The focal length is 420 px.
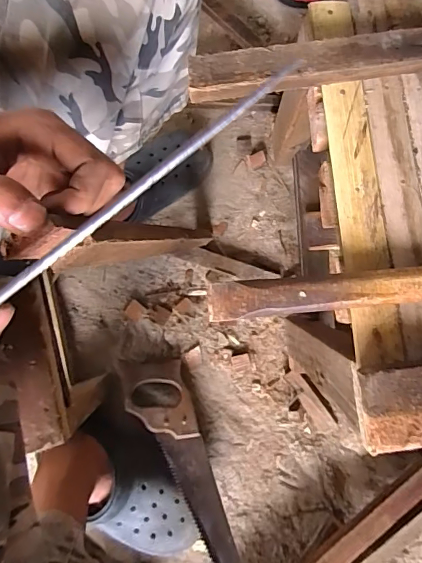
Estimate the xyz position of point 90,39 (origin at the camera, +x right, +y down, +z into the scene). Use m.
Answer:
(-0.101, -0.210, 0.326)

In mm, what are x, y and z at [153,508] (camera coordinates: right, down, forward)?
(-67, 287, 692)

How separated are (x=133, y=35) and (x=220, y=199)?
0.446m

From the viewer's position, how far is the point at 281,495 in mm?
760

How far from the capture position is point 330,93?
32.0cm

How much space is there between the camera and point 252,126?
2.466ft

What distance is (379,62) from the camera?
29.4cm

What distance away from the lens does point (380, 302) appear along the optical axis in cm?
31.0

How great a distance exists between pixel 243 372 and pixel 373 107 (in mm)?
525

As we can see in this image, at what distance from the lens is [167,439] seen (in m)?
0.715

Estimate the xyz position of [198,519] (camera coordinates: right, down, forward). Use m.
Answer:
(-0.004, 0.305, 0.692)

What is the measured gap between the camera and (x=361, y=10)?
0.316 m

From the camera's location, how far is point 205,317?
0.758 metres

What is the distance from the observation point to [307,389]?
0.731m
